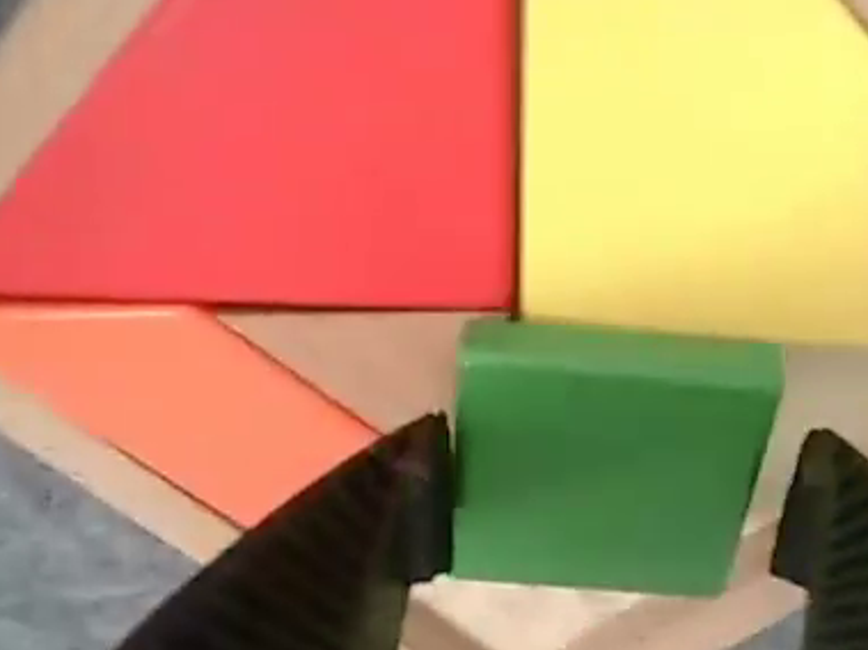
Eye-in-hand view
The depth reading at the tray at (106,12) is 0.11 m.
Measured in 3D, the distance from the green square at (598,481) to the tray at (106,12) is 0.08 m.
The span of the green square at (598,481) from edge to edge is 0.04 m.
